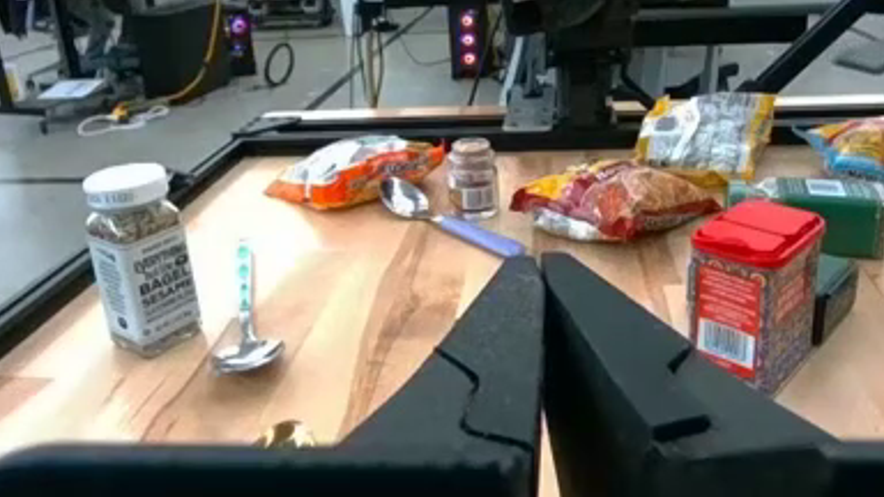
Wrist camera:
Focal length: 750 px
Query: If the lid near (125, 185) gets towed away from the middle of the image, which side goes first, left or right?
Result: left
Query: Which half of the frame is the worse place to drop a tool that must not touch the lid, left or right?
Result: left
